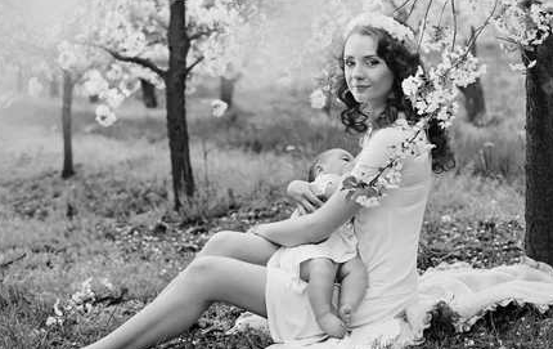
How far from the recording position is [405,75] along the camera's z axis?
3642mm

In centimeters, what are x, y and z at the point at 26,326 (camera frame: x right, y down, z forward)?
(-144, 87, 457)

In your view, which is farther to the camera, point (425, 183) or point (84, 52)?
point (84, 52)

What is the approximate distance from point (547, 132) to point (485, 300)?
1.12 metres

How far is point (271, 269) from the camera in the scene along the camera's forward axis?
11.7 ft

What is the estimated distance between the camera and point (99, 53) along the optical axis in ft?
33.5

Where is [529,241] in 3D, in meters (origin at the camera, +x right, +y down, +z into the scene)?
(1.44, 0.38, 4.40)

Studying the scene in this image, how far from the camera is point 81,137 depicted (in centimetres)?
1458

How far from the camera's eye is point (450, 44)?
11.6 feet

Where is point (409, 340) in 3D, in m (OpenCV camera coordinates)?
(0.61, 0.76, 3.54)

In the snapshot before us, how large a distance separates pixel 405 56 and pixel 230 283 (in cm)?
132

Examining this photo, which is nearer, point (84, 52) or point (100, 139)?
point (84, 52)

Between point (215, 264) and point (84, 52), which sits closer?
point (215, 264)

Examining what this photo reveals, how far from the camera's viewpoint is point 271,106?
16.4 metres

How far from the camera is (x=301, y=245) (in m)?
3.64

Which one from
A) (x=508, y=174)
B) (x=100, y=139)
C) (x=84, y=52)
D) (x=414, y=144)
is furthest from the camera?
(x=100, y=139)

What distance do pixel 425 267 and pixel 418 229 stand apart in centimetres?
155

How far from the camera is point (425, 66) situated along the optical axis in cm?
408

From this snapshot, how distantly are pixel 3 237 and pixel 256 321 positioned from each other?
478cm

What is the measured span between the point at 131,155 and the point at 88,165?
67cm

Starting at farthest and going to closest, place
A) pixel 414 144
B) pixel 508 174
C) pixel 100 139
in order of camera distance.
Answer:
pixel 100 139, pixel 508 174, pixel 414 144

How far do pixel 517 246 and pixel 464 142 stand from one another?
335cm

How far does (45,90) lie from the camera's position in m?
30.0
